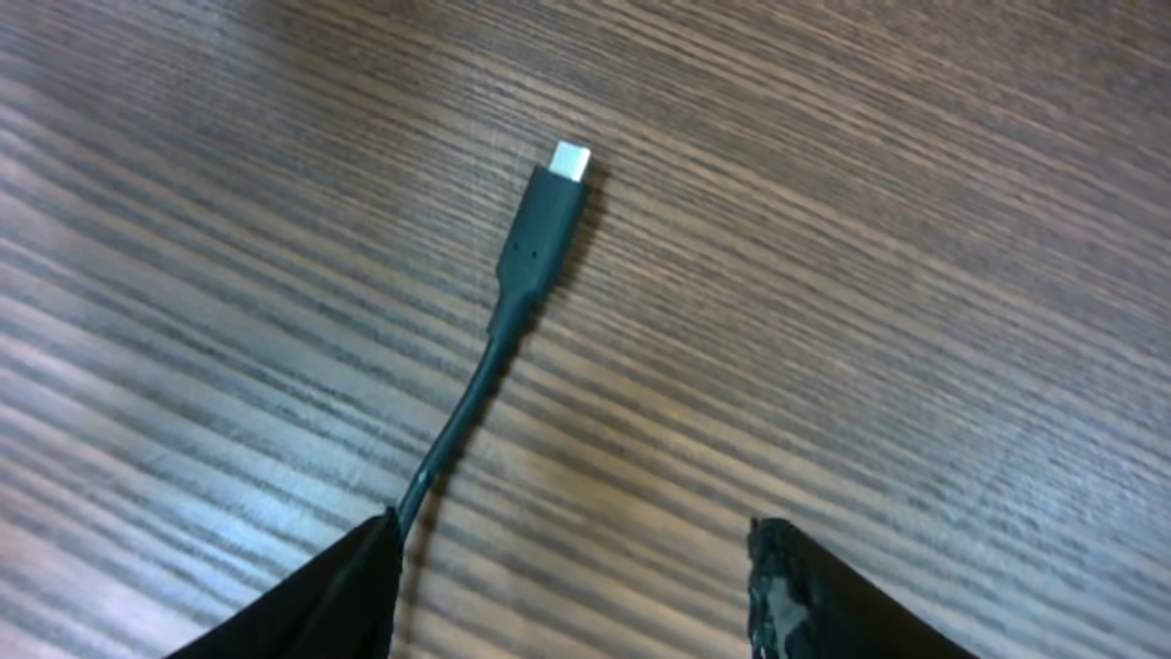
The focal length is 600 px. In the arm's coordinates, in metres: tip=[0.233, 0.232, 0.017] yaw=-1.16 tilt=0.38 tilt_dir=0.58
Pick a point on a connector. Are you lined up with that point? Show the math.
Connector: pixel (546, 216)
Spot straight below the gripper: (589, 486)
Gap right in the picture: about -0.009 m
Gap up in the picture: about 0.055 m
Picture right, in the arm's axes = (cos(yaw), sin(yaw)) = (cos(-1.16), sin(-1.16)) = (0.399, -0.917)
Picture up, in the arm's axes = (-sin(yaw), cos(yaw)) = (0.917, 0.399)
Move = gap right * picture right + gap up * picture up = -0.009 * (0.399, -0.917) + 0.055 * (0.917, 0.399) = (0.047, 0.030) m
Goal = tip + move = (0.233, 0.232) + (0.047, 0.030) = (0.280, 0.262) m
Distance to move = sqrt(0.047^2 + 0.030^2) = 0.056 m
Lined up (within 0.02 m)? 0.056 >= 0.02, so no
